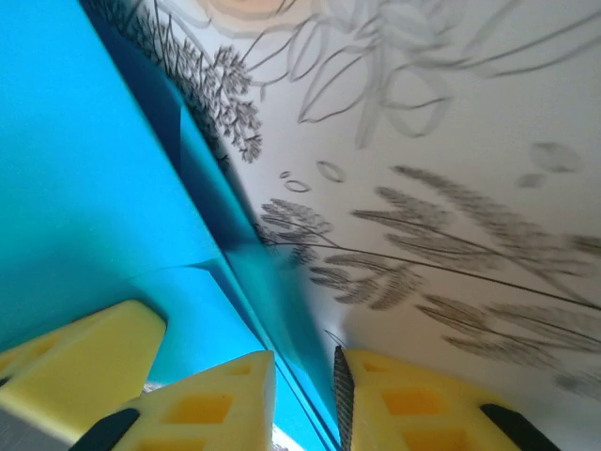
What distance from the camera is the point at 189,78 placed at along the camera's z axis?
8.0 cm

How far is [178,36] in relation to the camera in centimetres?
7.5

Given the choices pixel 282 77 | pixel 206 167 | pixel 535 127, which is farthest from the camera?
pixel 206 167

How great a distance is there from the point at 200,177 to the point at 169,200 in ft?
0.035

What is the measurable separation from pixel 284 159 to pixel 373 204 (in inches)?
0.82

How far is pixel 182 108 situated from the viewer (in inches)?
3.24

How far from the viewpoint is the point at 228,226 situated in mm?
92

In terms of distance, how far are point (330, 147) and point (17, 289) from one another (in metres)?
0.125

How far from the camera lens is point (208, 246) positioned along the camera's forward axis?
9.3cm

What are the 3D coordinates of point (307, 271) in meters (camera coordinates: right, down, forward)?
(0.001, 0.011, 0.088)

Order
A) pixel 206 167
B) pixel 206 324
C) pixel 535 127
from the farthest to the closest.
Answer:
pixel 206 324
pixel 206 167
pixel 535 127

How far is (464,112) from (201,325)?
0.300 feet

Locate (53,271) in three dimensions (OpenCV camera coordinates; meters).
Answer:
(-0.081, 0.015, 0.117)

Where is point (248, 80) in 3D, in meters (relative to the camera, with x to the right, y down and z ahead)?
(-0.010, -0.027, 0.069)

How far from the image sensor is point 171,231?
0.095 m

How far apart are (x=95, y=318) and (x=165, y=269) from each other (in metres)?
0.030

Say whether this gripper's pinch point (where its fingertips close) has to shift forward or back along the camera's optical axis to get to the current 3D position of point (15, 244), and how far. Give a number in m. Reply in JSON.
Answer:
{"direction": "forward", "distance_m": 0.022}

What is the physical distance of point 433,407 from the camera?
69mm

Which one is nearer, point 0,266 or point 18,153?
point 18,153

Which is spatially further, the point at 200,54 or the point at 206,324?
the point at 206,324

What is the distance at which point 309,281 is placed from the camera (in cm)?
9.0

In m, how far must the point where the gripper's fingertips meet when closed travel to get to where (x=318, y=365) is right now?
0.012

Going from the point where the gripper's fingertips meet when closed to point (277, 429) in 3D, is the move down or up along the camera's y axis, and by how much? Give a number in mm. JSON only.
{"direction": "down", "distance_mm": 55}

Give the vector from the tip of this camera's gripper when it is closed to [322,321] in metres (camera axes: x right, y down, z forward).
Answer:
(0.004, -0.011, 0.002)

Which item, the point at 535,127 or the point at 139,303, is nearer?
the point at 535,127

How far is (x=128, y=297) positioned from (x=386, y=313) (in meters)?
0.081

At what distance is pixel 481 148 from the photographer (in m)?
0.049
